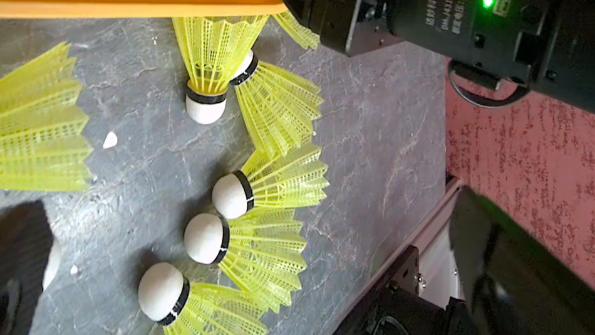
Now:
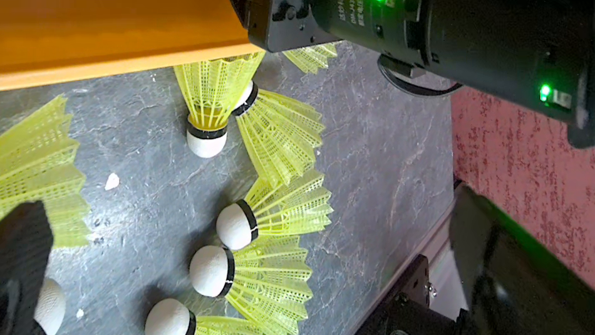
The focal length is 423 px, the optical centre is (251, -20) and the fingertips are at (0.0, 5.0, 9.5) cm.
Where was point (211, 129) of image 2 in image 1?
[210, 94]
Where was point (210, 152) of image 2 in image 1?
[209, 119]
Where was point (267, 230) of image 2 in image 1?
[262, 201]
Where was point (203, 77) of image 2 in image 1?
[205, 38]
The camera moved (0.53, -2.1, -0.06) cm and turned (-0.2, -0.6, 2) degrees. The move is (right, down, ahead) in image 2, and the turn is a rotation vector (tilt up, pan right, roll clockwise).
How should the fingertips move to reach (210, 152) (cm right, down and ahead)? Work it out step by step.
In image 1: (209, 119)
Lens distortion: small
Without the rotation = (209, 119) rotated by (0.2, 0.6, -2) degrees = (218, 119)
Parallax in y = 119 - 152 = -33 px
Pixels from centre = 119 - (-20) = 139 px
Depth = (focal length × move down - pixels from centre × move ahead) / parallax = (423 × (-2.1) - 139 × (-0.06)) / (-33) = (-888.3 - (-8.34)) / (-33) = -879.96 / (-33) = 26.7 cm
Right of the camera ≈ -2.6 cm
Down from the camera ≈ 10.2 cm
Offset = (right, down, depth) - fingertips = (-2.6, 10.2, 26.7) - (0.0, 5.0, 9.5) = (-2.6, 5.2, 17.2) cm
Between the fingers? no
